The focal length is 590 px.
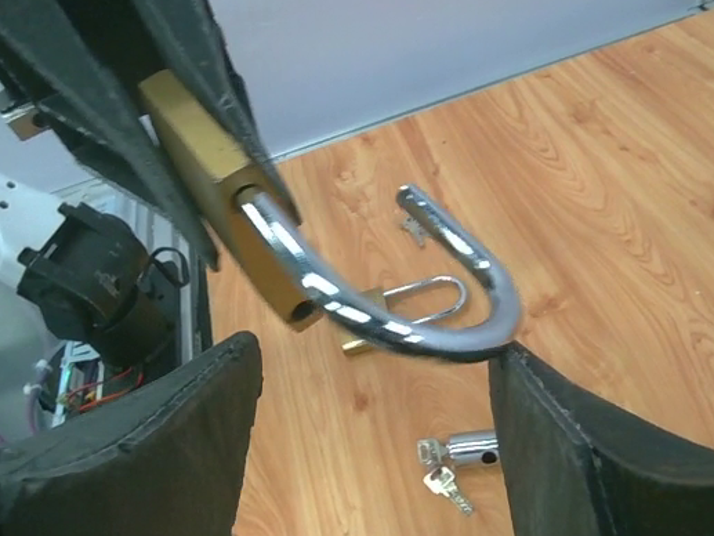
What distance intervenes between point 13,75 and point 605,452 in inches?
7.53

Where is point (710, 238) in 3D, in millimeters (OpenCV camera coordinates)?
(300, -25, 480)

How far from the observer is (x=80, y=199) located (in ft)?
2.487

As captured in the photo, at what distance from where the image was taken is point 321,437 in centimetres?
45.7

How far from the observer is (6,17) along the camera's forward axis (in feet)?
0.498

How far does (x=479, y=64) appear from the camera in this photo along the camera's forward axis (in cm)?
77.0

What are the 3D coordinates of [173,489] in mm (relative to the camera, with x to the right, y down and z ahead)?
(-28, 34, 91)

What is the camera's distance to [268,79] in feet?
2.404

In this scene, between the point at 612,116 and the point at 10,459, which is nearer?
the point at 10,459

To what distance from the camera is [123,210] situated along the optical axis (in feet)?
2.360

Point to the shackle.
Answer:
[415,322]

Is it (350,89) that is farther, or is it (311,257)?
(350,89)

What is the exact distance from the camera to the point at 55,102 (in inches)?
7.36

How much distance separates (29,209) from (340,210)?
284 mm

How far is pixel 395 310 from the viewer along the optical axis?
520mm

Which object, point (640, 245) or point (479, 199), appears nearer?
point (640, 245)

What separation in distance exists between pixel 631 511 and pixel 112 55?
0.641 ft

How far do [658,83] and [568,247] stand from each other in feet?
0.856
